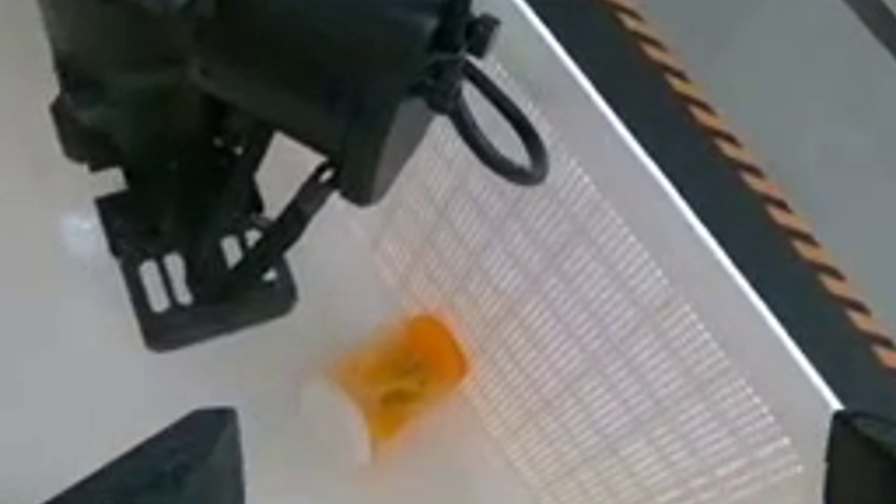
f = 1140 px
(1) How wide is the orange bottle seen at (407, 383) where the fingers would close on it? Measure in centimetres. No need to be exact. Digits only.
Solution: 6
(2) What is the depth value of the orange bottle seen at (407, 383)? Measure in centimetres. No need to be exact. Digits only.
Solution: 53
